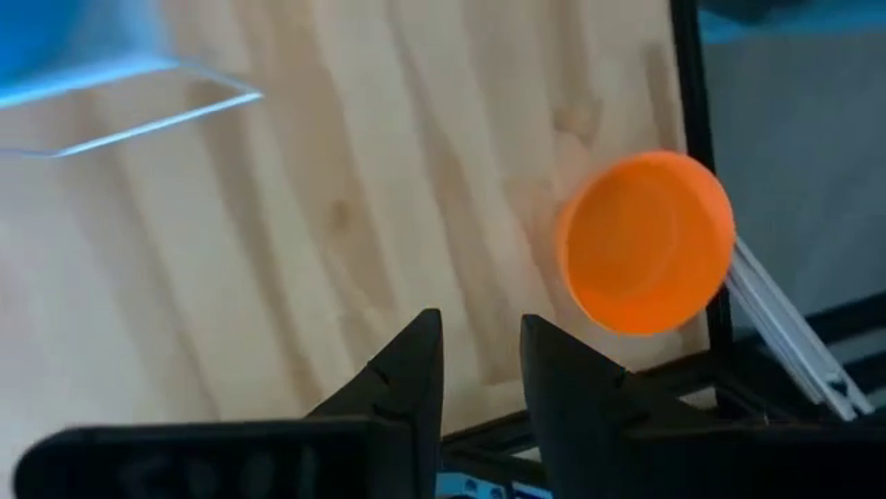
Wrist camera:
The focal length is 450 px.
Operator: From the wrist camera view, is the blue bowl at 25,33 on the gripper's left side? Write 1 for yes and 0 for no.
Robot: 1
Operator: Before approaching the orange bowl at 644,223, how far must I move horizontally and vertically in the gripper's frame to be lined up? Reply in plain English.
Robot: The gripper should go 13.1 centimeters right and 3.4 centimeters down.
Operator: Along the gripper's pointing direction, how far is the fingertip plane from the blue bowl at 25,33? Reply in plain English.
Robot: 17.8 centimeters or so.
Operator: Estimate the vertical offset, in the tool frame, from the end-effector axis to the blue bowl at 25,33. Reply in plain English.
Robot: In the gripper frame, the vertical correction needed to align with the blue bowl at 25,33 is 8.6 centimeters up.
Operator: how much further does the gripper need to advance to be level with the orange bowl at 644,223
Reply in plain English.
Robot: Roughly 21.3 centimeters.
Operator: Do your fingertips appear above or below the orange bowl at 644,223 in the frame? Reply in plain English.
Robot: In the frame, the fingertips are below the orange bowl at 644,223.
